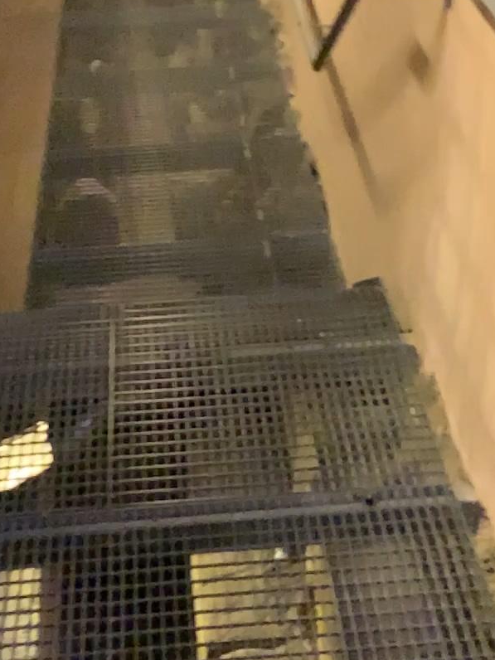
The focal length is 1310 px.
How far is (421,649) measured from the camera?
2.66 meters

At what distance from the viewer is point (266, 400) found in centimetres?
339

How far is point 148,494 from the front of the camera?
307cm

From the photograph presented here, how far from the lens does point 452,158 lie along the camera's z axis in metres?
3.19

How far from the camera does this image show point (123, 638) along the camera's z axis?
8.90 ft

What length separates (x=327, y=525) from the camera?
2965mm

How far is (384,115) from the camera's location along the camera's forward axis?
405cm

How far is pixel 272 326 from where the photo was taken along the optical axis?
3704 millimetres

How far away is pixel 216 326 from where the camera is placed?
3712 millimetres
